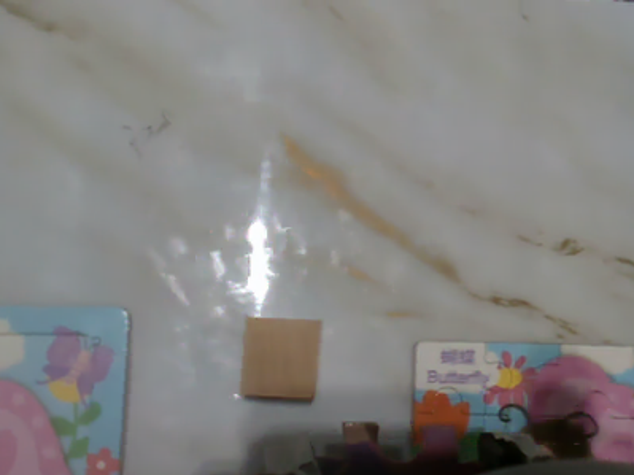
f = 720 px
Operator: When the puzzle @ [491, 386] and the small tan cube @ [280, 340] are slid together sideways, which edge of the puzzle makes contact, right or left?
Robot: left
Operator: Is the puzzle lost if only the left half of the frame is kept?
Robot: yes
